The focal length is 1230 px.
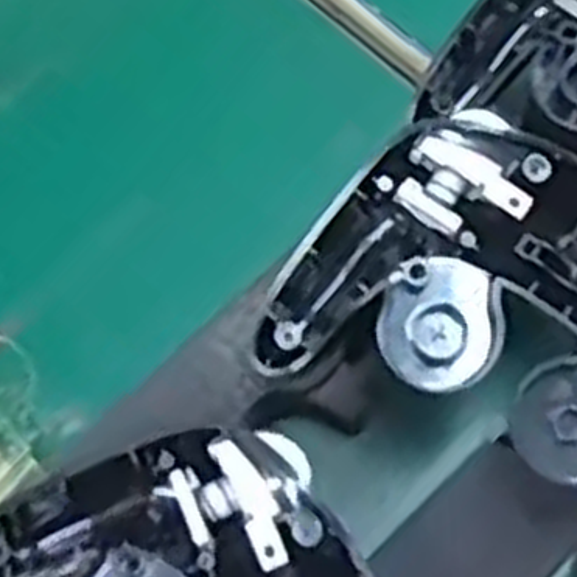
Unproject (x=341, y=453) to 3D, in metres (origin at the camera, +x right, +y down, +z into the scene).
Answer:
(0.017, 0.054, 0.402)

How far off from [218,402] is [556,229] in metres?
0.12

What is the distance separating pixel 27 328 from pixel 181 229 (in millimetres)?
62

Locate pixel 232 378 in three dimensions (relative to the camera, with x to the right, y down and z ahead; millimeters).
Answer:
(-17, 27, 375)

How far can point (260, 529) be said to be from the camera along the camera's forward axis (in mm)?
326

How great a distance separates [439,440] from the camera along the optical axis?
39.8cm

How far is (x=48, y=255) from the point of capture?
0.43 meters

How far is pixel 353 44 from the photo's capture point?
18.21 inches

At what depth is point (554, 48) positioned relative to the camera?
37.5 cm

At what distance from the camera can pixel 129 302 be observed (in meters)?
0.42

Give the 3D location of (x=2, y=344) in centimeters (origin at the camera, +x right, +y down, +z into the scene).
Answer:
(-9.6, 1.9, 42.1)

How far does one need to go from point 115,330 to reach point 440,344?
12.3 centimetres

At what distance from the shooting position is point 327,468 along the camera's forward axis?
39.9 cm

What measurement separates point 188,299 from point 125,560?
0.11 metres

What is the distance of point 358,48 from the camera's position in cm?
46.2

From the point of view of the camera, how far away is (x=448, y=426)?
40.1 cm

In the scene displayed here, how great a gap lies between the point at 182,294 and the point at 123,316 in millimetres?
21
